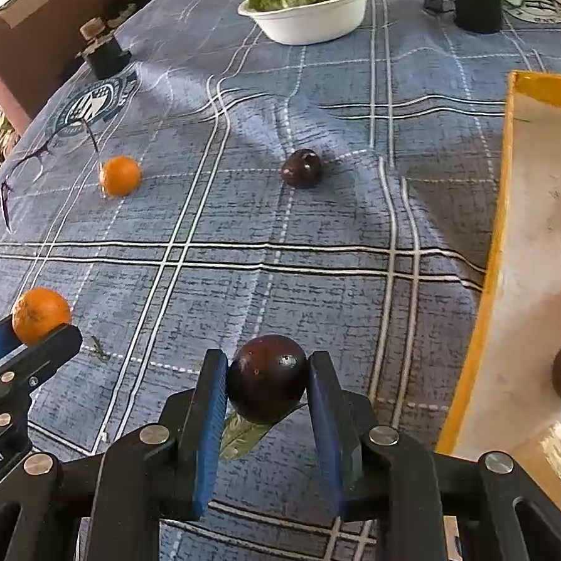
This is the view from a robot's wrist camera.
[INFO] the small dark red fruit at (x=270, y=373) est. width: 2.3 cm
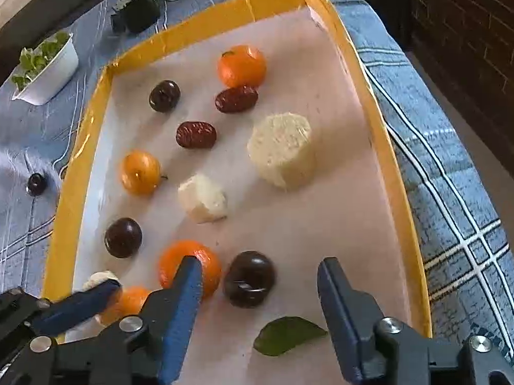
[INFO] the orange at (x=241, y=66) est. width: 3.8 cm
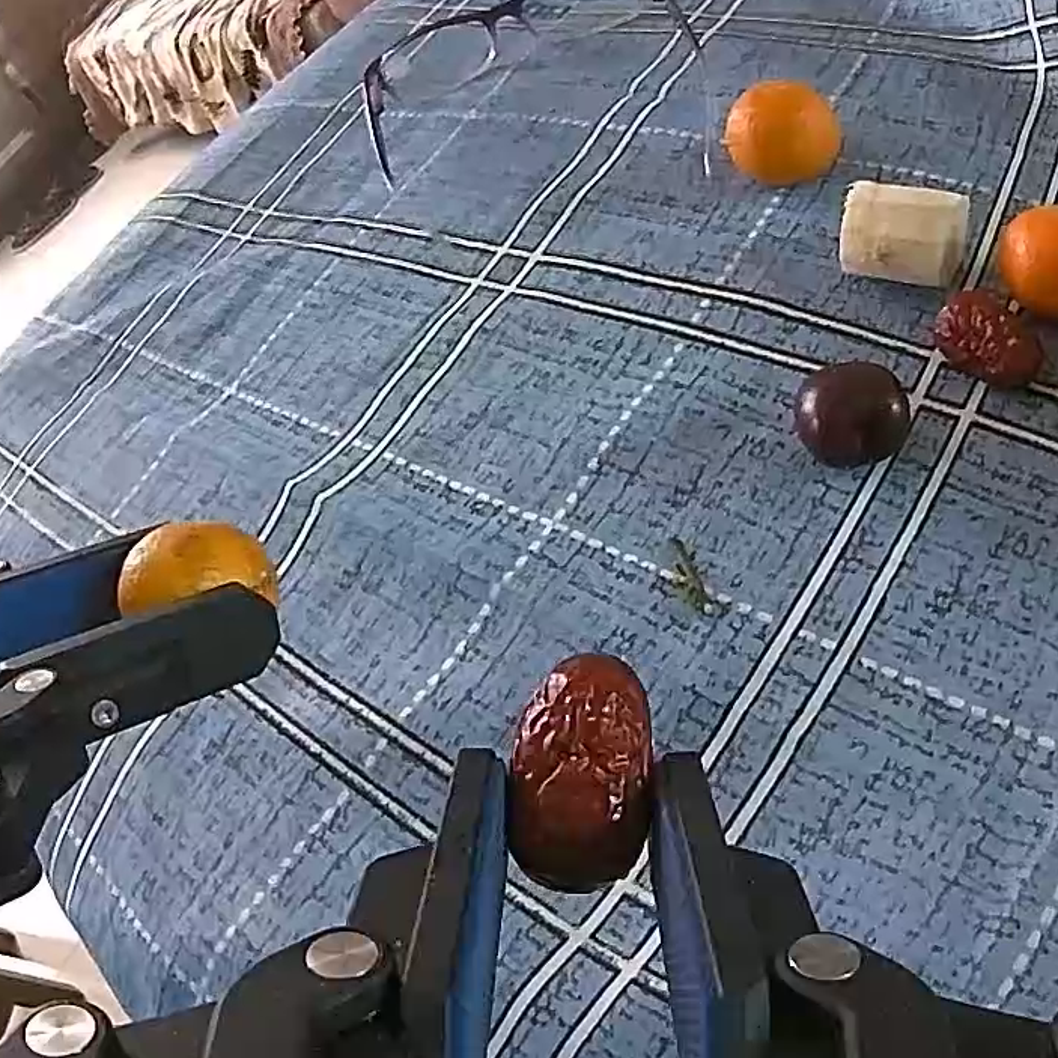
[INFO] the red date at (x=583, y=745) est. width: 1.8 cm
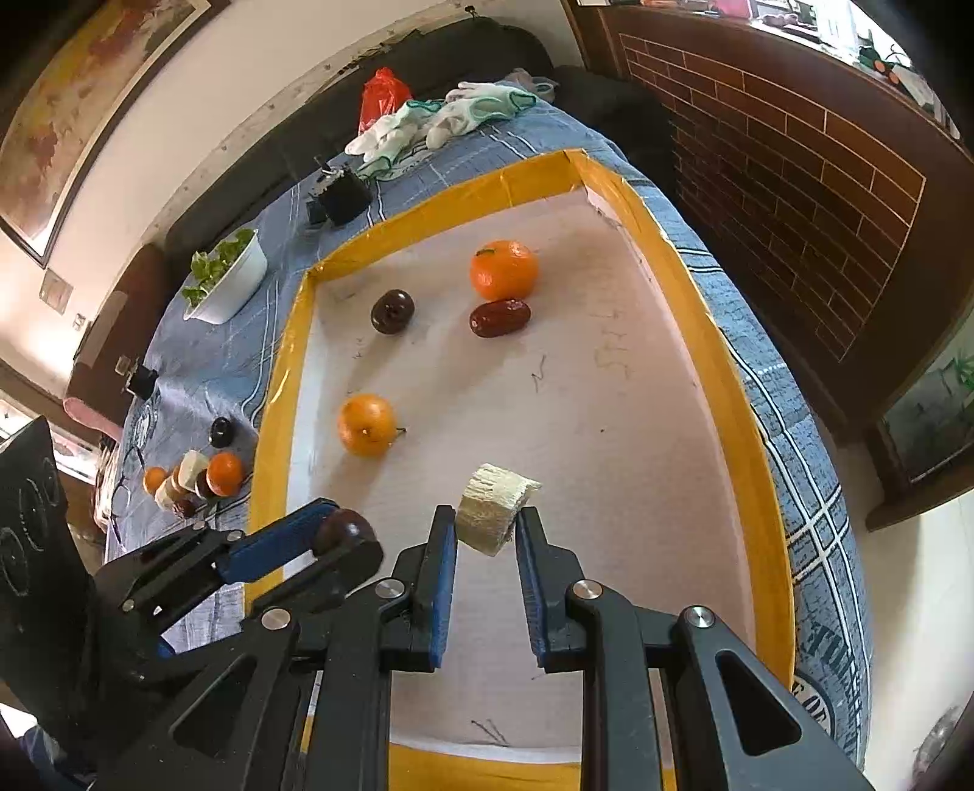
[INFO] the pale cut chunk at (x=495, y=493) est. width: 1.7 cm
